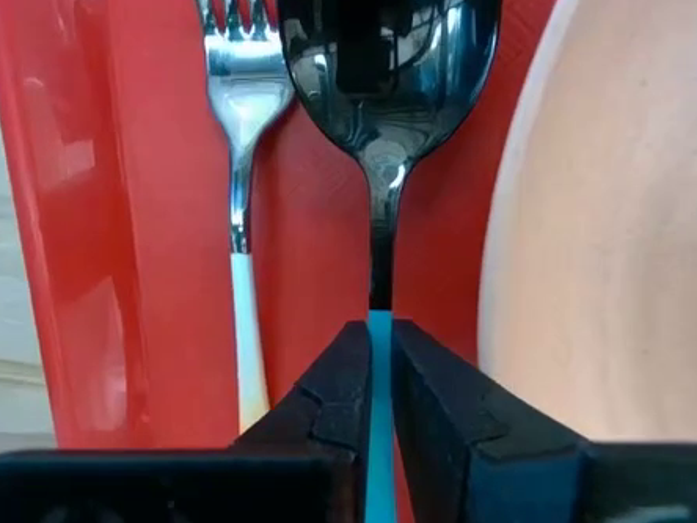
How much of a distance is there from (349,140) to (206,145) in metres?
0.053

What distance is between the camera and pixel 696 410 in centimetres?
10.7

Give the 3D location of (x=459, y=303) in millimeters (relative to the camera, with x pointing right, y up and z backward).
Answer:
(26, -10, -123)

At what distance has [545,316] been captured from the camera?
0.330ft

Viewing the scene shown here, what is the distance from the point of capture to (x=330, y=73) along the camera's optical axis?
3.77 inches

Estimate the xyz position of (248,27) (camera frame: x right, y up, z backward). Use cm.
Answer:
(-2.4, 5.6, -12.0)

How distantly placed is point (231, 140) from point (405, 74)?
0.052 m

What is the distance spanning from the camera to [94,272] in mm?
146

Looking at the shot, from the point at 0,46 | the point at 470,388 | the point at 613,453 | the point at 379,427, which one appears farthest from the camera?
the point at 0,46

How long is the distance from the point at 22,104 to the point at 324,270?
0.088 metres

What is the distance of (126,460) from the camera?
35mm

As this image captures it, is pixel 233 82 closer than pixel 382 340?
No

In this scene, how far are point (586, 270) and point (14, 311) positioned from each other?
18.3cm

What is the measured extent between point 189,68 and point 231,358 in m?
0.081

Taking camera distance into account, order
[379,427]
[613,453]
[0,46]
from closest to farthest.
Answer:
1. [613,453]
2. [379,427]
3. [0,46]

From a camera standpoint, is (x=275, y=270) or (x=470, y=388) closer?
(x=470, y=388)

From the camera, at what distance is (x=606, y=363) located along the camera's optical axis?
0.109m

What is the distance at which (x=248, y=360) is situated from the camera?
0.464 feet

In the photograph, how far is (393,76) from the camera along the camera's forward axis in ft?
0.307

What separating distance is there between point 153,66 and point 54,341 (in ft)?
0.268

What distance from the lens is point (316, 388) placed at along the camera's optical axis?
7.4 centimetres

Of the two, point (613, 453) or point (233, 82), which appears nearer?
point (613, 453)

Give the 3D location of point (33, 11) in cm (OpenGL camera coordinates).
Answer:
(-8.0, 6.3, -12.5)
